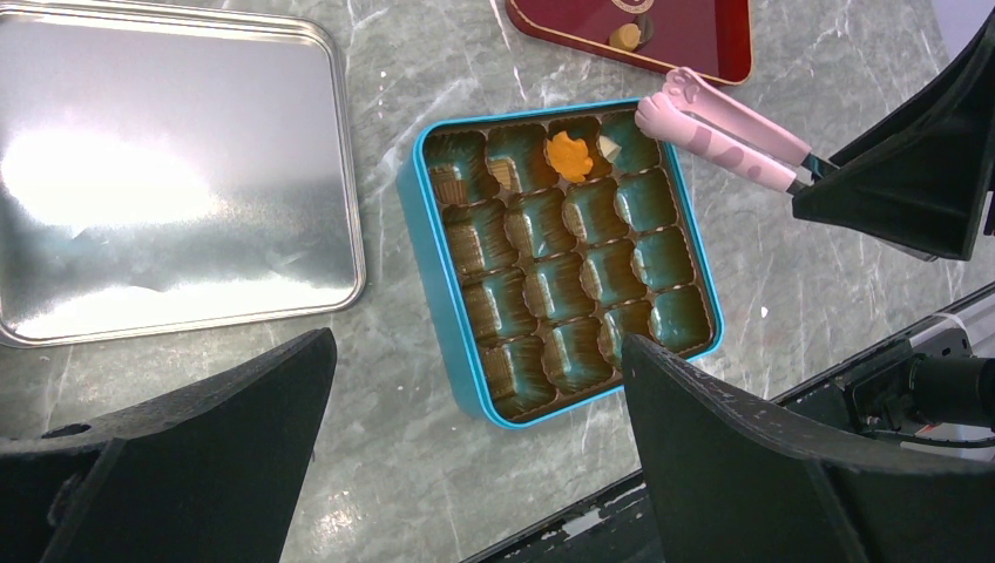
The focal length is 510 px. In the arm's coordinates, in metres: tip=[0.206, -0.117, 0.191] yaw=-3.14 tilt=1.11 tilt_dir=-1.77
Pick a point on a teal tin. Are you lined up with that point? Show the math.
Teal tin: pixel (441, 294)
Spot straight below the gripper: (373, 360)
Offset right in the image ≈ 0.032 m
Offset up in the image ≈ 0.039 m
Image right, in the arm's axes = (cos(yaw), sin(yaw)) = (cos(-3.14), sin(-3.14)) = (-1.000, -0.002)
Image up, in the arm's axes = (-sin(yaw), cos(yaw)) = (0.002, -1.000)
Move = offset right * image right + offset up * image up = 0.032 * (-1.000, -0.002) + 0.039 * (0.002, -1.000) = (-0.032, -0.039) m
New position = tip + move = (0.206, -0.117) + (-0.032, -0.039) = (0.174, -0.156) m
Distance to move = sqrt((-0.032)^2 + (-0.039)^2) = 0.050 m
Lined up (within 0.02 m)? 0.050 >= 0.02, so no
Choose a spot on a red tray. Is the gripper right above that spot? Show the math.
Red tray: pixel (691, 35)
Spot straight below the gripper: (373, 360)
Offset right in the image ≈ 0.261 m
Offset up in the image ≈ 0.295 m
Image right, in the arm's axes = (cos(yaw), sin(yaw)) = (cos(-3.14), sin(-3.14)) = (-1.000, -0.002)
Image up, in the arm's axes = (-sin(yaw), cos(yaw)) = (0.002, -1.000)
Move = offset right * image right + offset up * image up = 0.261 * (-1.000, -0.002) + 0.295 * (0.002, -1.000) = (-0.260, -0.296) m
New position = tip + move = (0.206, -0.117) + (-0.260, -0.296) = (-0.054, -0.413) m
Distance to move = sqrt((-0.260)^2 + (-0.296)^2) = 0.394 m
Lined up (within 0.02 m)? 0.394 >= 0.02, so no
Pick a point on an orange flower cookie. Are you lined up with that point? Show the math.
Orange flower cookie: pixel (569, 156)
Spot straight below the gripper: (373, 360)
Offset right in the image ≈ 0.117 m
Offset up in the image ≈ 0.141 m
Image right, in the arm's axes = (cos(yaw), sin(yaw)) = (cos(-3.14), sin(-3.14)) = (-1.000, -0.002)
Image up, in the arm's axes = (-sin(yaw), cos(yaw)) = (0.002, -1.000)
Move = offset right * image right + offset up * image up = 0.117 * (-1.000, -0.002) + 0.141 * (0.002, -1.000) = (-0.117, -0.141) m
New position = tip + move = (0.206, -0.117) + (-0.117, -0.141) = (0.089, -0.258) m
Distance to move = sqrt((-0.117)^2 + (-0.141)^2) = 0.183 m
Lined up (within 0.02 m)? 0.183 >= 0.02, so no
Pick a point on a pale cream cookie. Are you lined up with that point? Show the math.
Pale cream cookie: pixel (610, 148)
Spot straight below the gripper: (373, 360)
Offset right in the image ≈ 0.152 m
Offset up in the image ≈ 0.154 m
Image right, in the arm's axes = (cos(yaw), sin(yaw)) = (cos(-3.14), sin(-3.14)) = (-1.000, -0.002)
Image up, in the arm's axes = (-sin(yaw), cos(yaw)) = (0.002, -1.000)
Move = offset right * image right + offset up * image up = 0.152 * (-1.000, -0.002) + 0.154 * (0.002, -1.000) = (-0.152, -0.154) m
New position = tip + move = (0.206, -0.117) + (-0.152, -0.154) = (0.054, -0.271) m
Distance to move = sqrt((-0.152)^2 + (-0.154)^2) = 0.216 m
Lined up (within 0.02 m)? 0.216 >= 0.02, so no
